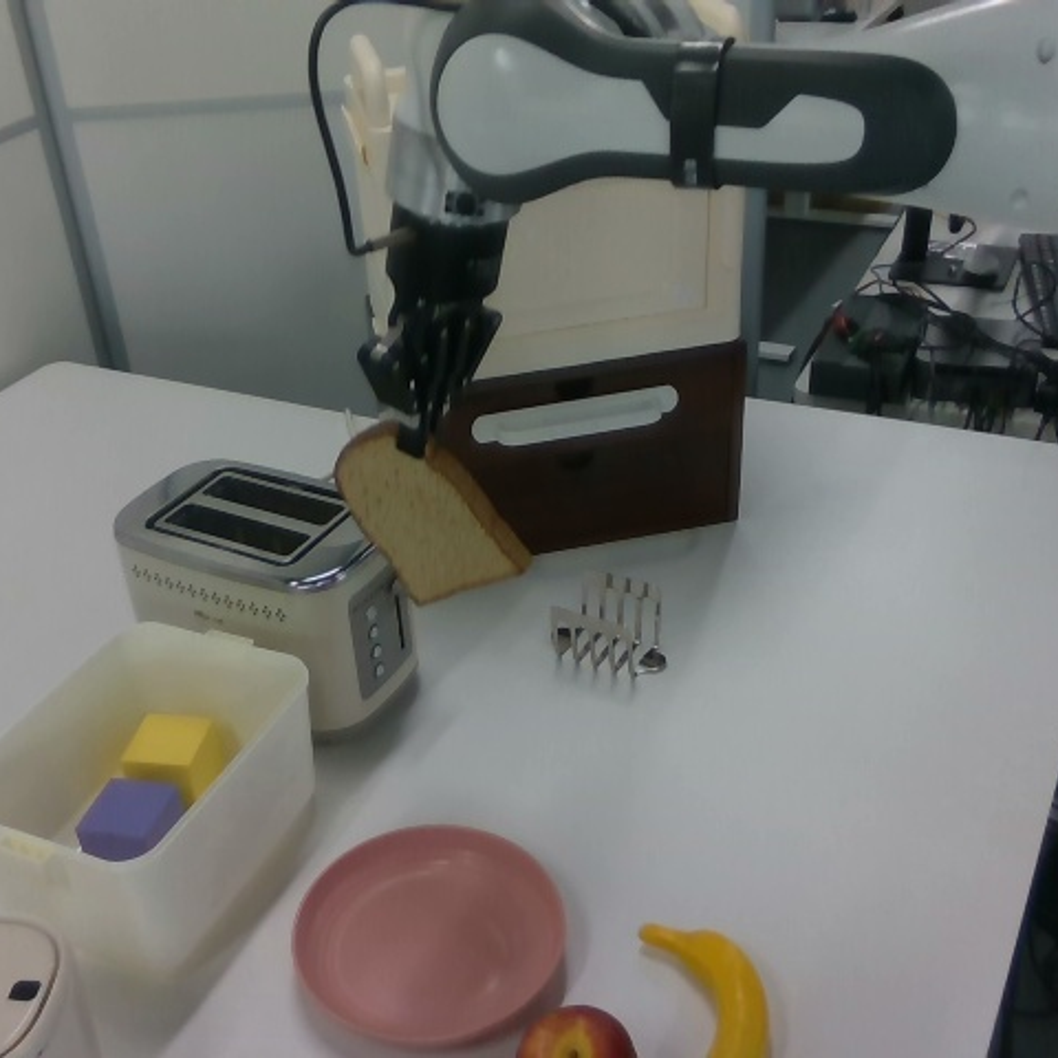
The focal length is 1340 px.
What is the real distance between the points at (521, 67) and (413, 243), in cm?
20.0
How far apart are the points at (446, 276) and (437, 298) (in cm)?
1.6
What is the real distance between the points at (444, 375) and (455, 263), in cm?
10.3
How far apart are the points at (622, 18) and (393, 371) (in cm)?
26.2
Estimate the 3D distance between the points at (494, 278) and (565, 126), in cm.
21.3
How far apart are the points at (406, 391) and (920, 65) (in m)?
0.389
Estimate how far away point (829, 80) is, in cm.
59.7
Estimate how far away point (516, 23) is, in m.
0.652
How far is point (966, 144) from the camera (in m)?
0.598
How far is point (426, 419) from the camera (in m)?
0.920
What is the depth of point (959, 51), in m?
0.591
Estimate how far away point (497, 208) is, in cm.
81.5
